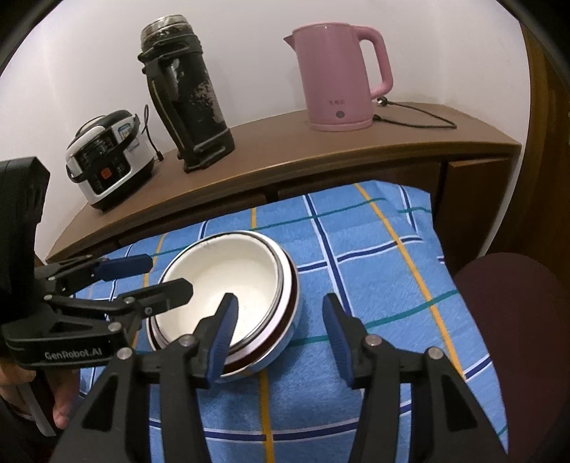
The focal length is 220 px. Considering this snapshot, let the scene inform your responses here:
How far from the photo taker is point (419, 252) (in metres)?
0.199

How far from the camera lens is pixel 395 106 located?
19.00 inches

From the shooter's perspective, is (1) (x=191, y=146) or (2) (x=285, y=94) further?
(2) (x=285, y=94)

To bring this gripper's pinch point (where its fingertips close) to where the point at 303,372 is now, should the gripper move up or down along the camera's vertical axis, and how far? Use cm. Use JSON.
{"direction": "down", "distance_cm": 6.6}

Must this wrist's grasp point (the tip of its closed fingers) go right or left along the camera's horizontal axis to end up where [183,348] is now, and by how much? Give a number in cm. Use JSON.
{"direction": "left", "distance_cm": 3.6}

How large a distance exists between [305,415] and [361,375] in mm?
105

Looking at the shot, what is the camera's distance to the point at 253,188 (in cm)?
33.1

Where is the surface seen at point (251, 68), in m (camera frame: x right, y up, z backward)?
(-0.081, 0.516, -0.486)

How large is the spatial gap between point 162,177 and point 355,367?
0.498 meters

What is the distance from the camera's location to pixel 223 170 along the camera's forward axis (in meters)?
0.348

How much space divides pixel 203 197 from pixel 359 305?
279 millimetres

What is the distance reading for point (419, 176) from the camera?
33.7cm

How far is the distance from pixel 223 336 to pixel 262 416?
0.103 metres

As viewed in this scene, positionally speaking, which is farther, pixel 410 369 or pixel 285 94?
pixel 285 94

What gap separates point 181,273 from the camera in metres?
0.171

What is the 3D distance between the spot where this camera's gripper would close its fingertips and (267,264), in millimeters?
40

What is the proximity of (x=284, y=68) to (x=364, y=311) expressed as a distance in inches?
26.21

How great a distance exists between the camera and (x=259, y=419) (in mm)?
127

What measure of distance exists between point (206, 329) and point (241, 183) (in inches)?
10.78

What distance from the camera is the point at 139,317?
0.319 ft

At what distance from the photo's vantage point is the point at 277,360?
162mm

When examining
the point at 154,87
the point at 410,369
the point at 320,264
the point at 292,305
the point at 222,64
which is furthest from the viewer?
the point at 222,64

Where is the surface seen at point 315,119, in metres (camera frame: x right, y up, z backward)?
(0.074, 0.253, -0.390)

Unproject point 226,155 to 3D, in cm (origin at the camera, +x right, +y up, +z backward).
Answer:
(-10.4, 17.4, -40.1)

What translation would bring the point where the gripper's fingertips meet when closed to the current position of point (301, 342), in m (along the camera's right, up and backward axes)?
(0.018, -0.048, -0.040)

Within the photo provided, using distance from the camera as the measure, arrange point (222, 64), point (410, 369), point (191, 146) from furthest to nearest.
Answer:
point (222, 64)
point (191, 146)
point (410, 369)

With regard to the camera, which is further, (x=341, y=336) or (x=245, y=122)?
(x=245, y=122)
